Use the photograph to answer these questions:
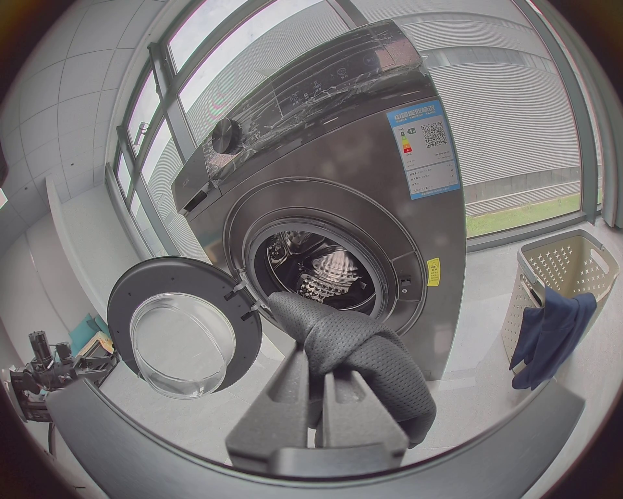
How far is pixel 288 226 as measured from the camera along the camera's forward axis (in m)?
0.288

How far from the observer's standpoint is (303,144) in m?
0.204

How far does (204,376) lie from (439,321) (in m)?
0.622

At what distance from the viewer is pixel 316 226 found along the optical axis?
0.880 feet

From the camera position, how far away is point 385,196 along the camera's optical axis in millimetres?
204

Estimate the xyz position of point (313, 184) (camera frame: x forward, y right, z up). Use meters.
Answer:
(0.234, 0.003, 0.094)

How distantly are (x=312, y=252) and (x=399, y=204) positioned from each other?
1.653ft

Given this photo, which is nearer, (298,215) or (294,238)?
(298,215)

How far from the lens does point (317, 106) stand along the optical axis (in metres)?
0.166

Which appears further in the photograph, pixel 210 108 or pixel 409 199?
pixel 210 108

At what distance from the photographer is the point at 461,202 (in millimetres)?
166

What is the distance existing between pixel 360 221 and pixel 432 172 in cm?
11.7

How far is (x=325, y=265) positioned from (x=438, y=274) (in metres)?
0.485

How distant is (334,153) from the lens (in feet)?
0.650

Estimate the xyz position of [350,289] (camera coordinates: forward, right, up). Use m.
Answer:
(0.559, 0.132, -0.138)

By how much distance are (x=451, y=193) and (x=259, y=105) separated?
11.23 inches

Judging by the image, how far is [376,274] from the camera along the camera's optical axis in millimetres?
274

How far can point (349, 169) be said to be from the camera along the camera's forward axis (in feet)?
0.666

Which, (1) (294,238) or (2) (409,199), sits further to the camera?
(1) (294,238)

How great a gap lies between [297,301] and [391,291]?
0.243 m

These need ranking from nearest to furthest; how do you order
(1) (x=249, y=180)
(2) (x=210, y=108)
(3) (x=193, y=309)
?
(1) (x=249, y=180)
(3) (x=193, y=309)
(2) (x=210, y=108)

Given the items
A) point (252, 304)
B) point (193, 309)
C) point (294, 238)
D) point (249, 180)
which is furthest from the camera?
point (294, 238)

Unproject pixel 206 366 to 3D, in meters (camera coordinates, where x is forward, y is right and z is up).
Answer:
(0.369, -0.297, -0.332)
